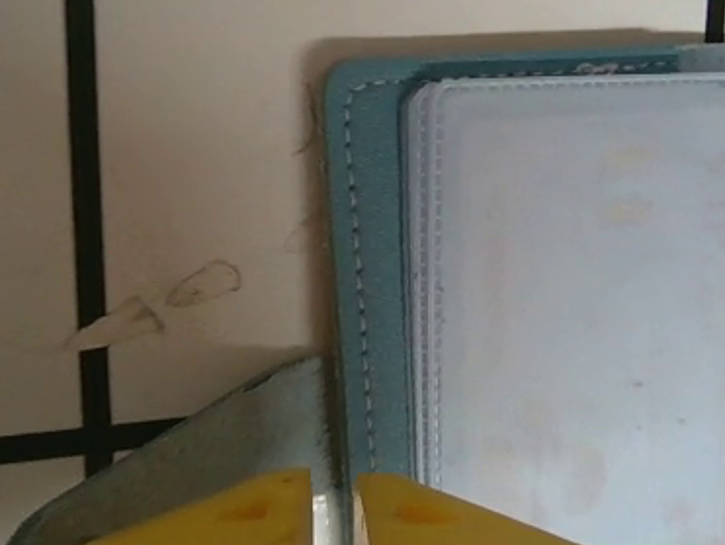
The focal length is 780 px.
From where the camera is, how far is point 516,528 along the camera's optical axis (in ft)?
0.251

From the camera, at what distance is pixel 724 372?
0.130 metres

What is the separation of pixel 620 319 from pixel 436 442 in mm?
35

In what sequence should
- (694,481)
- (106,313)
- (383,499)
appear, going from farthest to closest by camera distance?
(694,481), (106,313), (383,499)

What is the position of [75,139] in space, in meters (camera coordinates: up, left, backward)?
(0.017, 0.037, -0.097)

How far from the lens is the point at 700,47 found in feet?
0.409

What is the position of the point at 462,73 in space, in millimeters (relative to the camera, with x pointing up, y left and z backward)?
(29, -14, -111)

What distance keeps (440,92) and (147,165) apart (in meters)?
0.041

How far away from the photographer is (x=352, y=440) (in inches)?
4.51

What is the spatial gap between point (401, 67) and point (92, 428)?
66 millimetres

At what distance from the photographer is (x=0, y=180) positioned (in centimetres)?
9.5

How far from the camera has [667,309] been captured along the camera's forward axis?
4.92 inches

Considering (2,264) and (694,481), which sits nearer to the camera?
(2,264)

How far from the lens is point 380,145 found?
0.110 meters

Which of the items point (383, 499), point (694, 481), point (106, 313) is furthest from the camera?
point (694, 481)

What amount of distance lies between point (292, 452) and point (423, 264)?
3.3 centimetres

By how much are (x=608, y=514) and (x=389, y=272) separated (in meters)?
0.055

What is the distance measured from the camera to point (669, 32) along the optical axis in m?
0.124

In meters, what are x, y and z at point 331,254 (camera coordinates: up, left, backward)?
(0.003, 0.005, -0.112)

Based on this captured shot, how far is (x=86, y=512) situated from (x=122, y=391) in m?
0.016

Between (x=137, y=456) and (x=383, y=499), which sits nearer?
(x=383, y=499)

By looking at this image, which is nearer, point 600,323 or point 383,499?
point 383,499

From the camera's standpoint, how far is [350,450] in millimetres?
115
